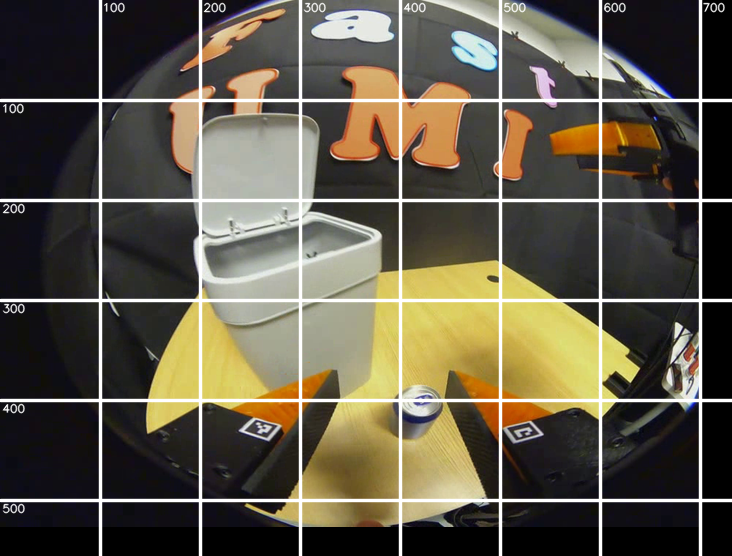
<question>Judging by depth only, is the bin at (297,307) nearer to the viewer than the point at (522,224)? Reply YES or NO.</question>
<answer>YES</answer>
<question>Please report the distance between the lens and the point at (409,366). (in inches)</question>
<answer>It's 15.6 in away.</answer>
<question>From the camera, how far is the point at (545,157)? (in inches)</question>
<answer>22.4 in, roughly.</answer>
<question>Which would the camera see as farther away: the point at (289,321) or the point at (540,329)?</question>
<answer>The point at (540,329) is the more distant one.</answer>
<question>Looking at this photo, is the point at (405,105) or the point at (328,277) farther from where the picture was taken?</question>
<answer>The point at (405,105) lies farther out.</answer>
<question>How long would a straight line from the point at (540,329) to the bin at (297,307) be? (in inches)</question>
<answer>Estimated: 23.1 in.</answer>
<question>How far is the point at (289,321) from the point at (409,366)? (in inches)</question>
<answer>11.3 in or so.</answer>
